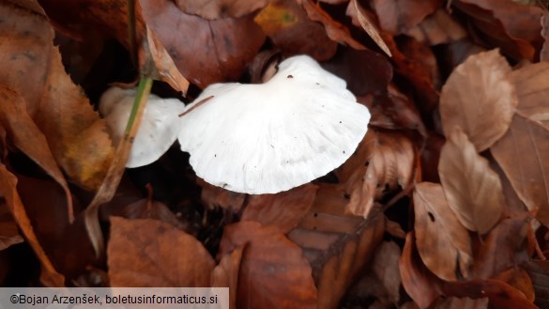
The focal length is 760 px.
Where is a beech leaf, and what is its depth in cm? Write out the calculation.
Position in the image: (469, 184)
Edges: (450, 133), (488, 230)
Size in the image = sqrt((488 - 450)^2 + (230 - 133)^2) = 104 px
Physical size: about 4.7 cm
Depth = focal length * physical size / size in the image = 760 * 4.7 / 104 = 34.3 cm
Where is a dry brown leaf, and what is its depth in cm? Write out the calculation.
Position in the image: (156, 255)
Edges: (108, 245), (213, 268)
Size in the image = sqrt((213 - 108)^2 + (268 - 245)^2) = 107 px
Physical size: about 4.6 cm
Depth = focal length * physical size / size in the image = 760 * 4.6 / 107 = 32.7 cm
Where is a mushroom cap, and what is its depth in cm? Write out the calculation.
Position in the image: (274, 129)
Edges: (182, 149), (366, 108)
Size in the image = sqrt((366 - 182)^2 + (149 - 108)^2) = 189 px
Physical size: about 8.1 cm
Depth = focal length * physical size / size in the image = 760 * 8.1 / 189 = 32.6 cm
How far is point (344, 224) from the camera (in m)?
0.35
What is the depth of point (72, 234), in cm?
33.8
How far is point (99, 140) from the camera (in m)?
0.34
